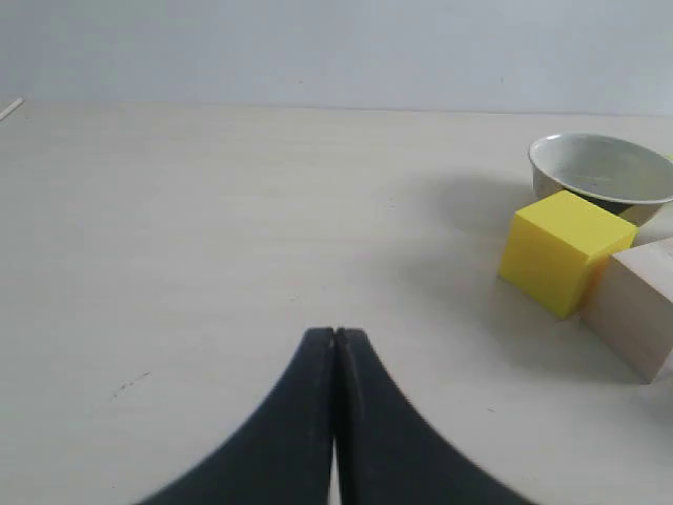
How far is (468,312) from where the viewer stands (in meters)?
0.371

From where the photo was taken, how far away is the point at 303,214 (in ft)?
1.556

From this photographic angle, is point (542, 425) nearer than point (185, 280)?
Yes

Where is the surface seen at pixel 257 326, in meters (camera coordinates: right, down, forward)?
(-0.054, 0.067, 0.358)

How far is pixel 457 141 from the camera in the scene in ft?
1.991

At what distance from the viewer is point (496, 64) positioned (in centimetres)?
64.3

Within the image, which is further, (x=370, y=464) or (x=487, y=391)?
(x=487, y=391)

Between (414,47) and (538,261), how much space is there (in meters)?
0.362

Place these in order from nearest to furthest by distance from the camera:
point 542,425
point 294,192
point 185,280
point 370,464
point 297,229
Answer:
point 370,464 < point 542,425 < point 185,280 < point 297,229 < point 294,192

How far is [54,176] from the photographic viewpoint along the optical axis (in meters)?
0.520

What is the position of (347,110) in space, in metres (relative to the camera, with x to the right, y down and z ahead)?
(0.017, -0.152, 0.667)

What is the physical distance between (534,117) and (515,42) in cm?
9.9

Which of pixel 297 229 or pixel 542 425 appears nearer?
pixel 542 425

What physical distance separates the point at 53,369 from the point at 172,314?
7.9cm

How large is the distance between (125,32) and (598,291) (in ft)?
1.896

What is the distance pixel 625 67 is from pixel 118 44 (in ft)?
2.048

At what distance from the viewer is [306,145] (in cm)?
58.6

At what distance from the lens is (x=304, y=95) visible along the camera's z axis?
26.13 inches

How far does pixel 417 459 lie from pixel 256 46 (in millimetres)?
625

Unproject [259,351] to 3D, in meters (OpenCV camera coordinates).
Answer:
(-0.049, 0.080, 0.339)

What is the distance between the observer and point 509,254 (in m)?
0.389

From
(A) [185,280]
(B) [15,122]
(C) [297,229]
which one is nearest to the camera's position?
(A) [185,280]

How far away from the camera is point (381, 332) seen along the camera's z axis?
0.354 meters
